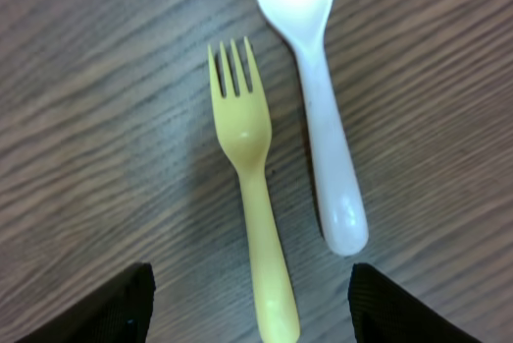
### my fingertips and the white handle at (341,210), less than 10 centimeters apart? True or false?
true

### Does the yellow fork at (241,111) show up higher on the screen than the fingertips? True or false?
true

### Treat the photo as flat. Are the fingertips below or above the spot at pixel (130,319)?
above

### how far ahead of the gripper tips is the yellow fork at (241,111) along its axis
about 73 millimeters

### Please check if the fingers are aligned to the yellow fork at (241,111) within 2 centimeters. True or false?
false

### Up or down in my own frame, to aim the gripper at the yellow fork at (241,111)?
up

